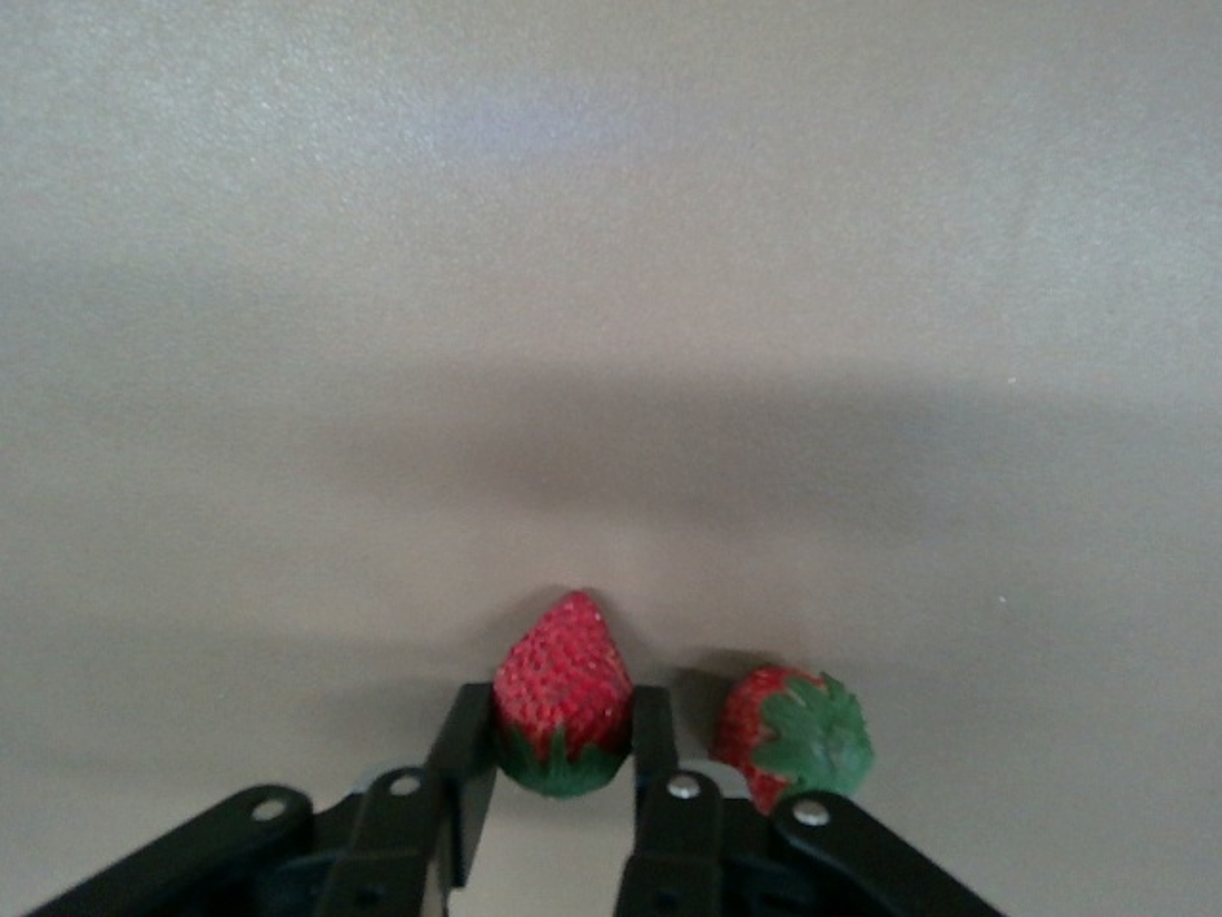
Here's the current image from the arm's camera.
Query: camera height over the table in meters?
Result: 0.152 m
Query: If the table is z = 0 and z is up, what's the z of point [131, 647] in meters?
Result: 0.000 m
